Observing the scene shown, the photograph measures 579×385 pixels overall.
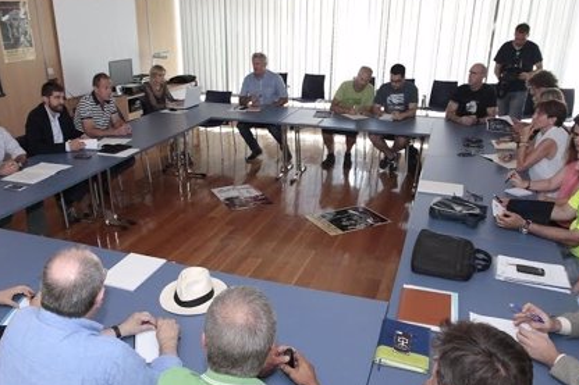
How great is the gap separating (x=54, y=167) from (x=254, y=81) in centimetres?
356

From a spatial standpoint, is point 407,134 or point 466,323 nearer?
point 466,323

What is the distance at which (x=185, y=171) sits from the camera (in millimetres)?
6567

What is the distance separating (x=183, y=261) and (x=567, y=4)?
22.5ft

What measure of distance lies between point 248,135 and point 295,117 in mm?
1261

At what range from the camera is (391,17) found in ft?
27.2

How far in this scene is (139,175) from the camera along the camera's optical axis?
6651mm

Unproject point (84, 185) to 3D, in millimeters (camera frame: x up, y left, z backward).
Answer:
(73, 2168, -5147)

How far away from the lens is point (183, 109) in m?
6.70

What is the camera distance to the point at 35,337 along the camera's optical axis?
4.81 feet

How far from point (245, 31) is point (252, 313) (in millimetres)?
8279

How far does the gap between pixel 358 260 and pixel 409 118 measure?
2.44m

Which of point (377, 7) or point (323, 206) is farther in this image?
point (377, 7)

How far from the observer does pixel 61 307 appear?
1.59 metres

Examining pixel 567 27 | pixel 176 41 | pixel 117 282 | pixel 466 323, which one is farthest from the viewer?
pixel 176 41

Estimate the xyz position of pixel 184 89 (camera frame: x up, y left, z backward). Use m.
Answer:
(1.71, 1.76, -8.30)

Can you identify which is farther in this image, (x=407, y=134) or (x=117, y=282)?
(x=407, y=134)

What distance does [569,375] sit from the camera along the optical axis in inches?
70.1

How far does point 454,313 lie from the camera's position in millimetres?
2201

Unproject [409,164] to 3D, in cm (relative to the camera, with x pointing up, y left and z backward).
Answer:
(36, -158, -679)

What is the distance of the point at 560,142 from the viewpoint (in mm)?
3904

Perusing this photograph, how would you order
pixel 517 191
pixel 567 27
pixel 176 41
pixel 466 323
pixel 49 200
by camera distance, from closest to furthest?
1. pixel 466 323
2. pixel 517 191
3. pixel 49 200
4. pixel 567 27
5. pixel 176 41

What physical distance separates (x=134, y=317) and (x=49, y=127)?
338 centimetres
